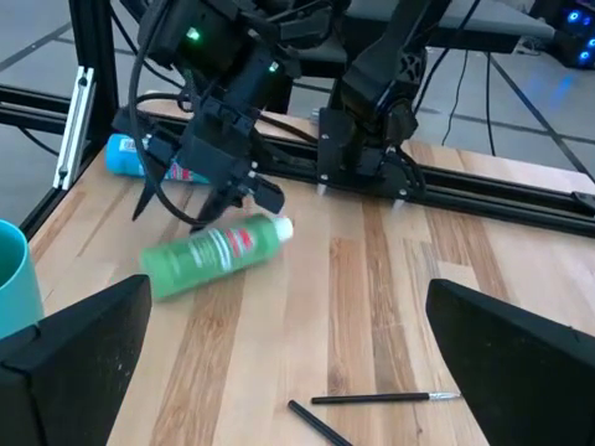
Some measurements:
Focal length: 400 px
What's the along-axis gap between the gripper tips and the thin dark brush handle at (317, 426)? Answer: Roughly 0.148 metres ahead of the tips.
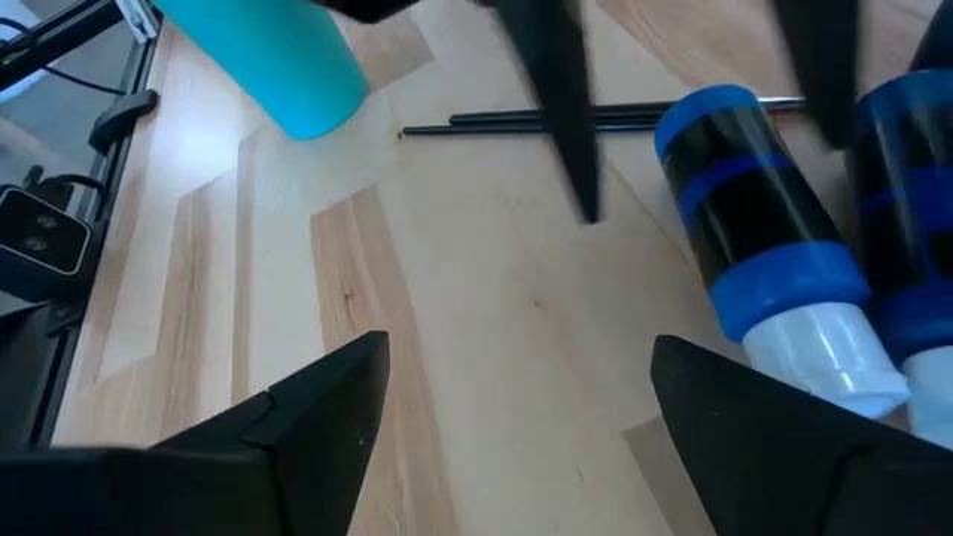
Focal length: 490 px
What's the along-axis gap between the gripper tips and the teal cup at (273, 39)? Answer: Roughly 0.157 metres ahead of the tips.
